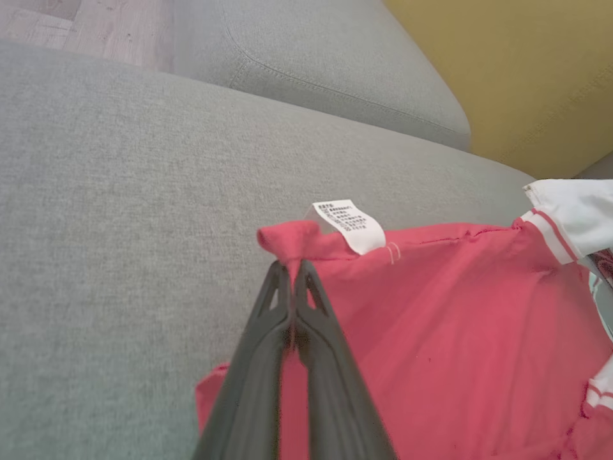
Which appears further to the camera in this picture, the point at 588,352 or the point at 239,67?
the point at 239,67

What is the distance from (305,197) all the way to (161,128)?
115mm

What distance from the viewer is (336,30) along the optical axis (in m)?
0.619

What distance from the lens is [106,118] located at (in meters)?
0.206

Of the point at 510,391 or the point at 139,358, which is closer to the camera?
the point at 139,358

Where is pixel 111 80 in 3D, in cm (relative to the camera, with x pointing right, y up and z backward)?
(-14.9, 11.5, -23.4)

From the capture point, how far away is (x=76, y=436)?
0.348 feet

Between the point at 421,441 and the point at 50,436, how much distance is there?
17.1cm

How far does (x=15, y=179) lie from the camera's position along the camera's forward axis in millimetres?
152

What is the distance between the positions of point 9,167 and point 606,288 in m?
0.610

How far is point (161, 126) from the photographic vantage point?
0.223 meters

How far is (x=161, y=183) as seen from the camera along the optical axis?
191 millimetres

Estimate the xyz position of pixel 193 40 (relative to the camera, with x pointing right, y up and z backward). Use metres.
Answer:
(-0.161, 0.270, -0.445)

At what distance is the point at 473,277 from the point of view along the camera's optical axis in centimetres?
25.3

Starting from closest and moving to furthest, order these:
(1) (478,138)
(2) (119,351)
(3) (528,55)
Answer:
(2) (119,351), (3) (528,55), (1) (478,138)

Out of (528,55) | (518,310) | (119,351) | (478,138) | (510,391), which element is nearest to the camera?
(119,351)

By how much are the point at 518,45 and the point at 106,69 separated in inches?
28.87

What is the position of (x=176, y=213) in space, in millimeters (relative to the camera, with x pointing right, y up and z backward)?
(-77, 10, -182)

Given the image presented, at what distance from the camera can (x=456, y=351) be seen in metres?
0.209

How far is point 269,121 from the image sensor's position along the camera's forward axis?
290 millimetres

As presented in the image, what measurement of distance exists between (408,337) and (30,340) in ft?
0.643

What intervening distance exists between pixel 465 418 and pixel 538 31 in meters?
0.729

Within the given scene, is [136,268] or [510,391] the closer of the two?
[136,268]
